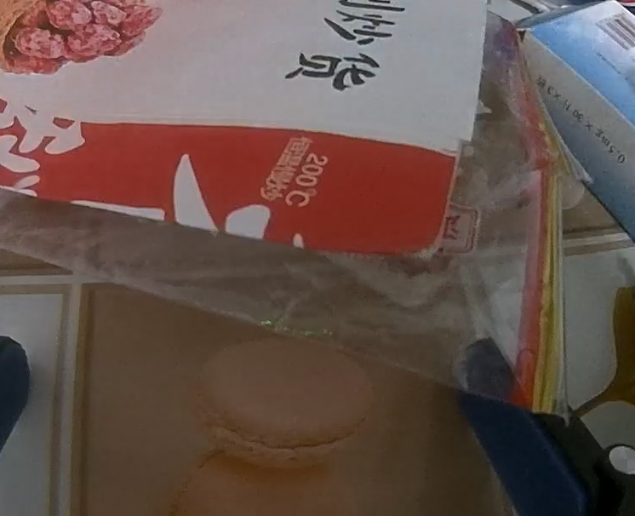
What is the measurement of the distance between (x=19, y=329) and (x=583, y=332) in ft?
0.491

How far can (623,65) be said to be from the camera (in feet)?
0.479

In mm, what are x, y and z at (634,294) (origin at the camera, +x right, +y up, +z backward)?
(96, -13, -138)

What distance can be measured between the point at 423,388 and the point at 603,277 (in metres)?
0.069

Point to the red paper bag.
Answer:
(203, 58)

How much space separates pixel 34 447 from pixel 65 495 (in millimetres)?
14

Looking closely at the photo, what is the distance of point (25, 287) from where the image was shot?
12.1cm

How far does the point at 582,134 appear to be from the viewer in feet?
0.481

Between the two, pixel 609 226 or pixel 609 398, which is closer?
pixel 609 398

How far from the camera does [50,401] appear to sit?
0.355 feet

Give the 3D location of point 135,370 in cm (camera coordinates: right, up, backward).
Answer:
(-4.1, -2.7, -11.5)

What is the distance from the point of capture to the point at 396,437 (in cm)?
11.4

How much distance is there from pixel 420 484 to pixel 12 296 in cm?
11.0

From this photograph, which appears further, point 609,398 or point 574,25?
point 574,25

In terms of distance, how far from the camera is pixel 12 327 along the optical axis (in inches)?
4.55

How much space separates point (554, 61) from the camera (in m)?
0.144

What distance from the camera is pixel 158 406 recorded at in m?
0.112
